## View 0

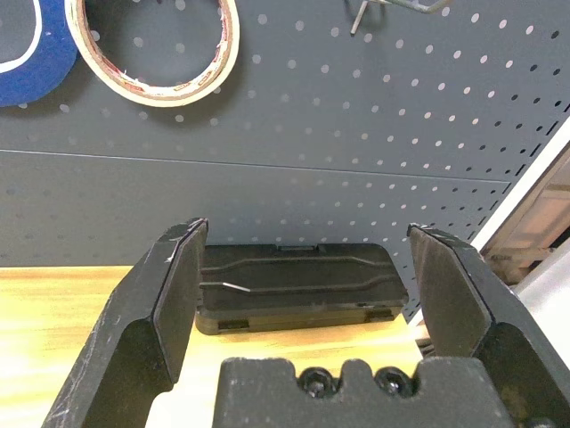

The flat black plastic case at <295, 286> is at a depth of 33.1 cm.
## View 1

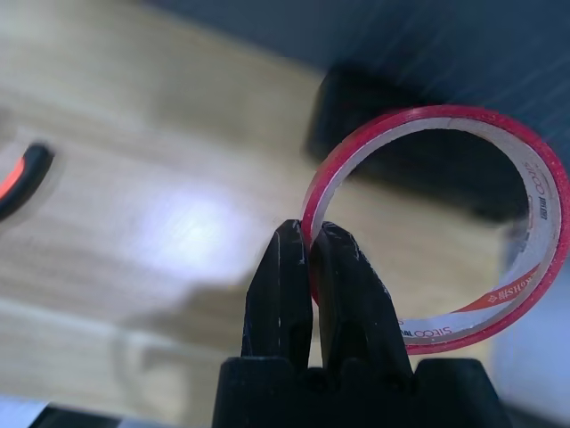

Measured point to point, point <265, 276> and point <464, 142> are 27.1 cm apart.
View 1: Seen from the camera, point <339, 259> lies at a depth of 10.2 cm.
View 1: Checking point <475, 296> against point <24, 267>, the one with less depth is point <24, 267>.
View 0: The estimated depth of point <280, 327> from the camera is 32.8 cm.
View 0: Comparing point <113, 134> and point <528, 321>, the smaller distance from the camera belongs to point <528, 321>.
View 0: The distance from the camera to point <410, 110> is 29.0 cm.
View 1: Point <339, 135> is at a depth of 27.3 cm.
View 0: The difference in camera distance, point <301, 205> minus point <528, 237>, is -75.8 cm.
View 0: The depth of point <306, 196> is 33.2 cm.
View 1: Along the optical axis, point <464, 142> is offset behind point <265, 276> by 20.2 cm.
